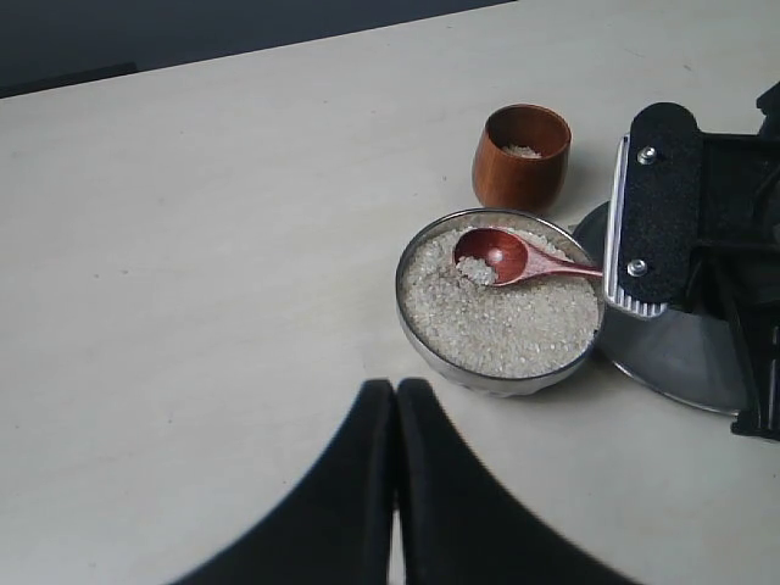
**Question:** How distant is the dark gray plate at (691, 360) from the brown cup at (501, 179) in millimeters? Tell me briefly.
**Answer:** About 188 mm.

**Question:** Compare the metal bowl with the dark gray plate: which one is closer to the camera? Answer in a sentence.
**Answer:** Pretty sure it's the metal bowl.

